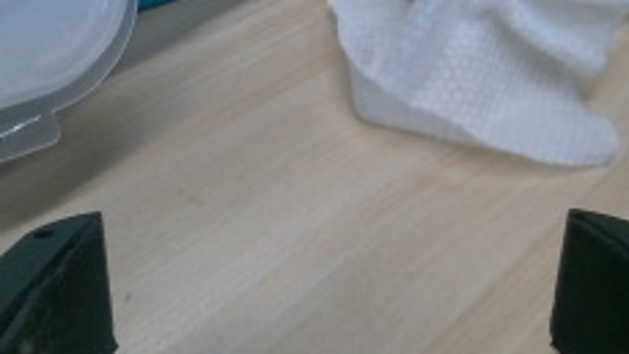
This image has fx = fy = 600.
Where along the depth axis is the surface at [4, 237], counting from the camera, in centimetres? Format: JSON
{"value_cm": 14}

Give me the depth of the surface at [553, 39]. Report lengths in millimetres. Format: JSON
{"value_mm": 197}

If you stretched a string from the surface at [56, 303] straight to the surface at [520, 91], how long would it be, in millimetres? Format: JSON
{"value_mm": 173}

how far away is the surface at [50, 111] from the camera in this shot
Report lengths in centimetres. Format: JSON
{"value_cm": 13}

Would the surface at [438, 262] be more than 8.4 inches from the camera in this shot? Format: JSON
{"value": false}

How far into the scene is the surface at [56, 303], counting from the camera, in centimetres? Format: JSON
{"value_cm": 7}

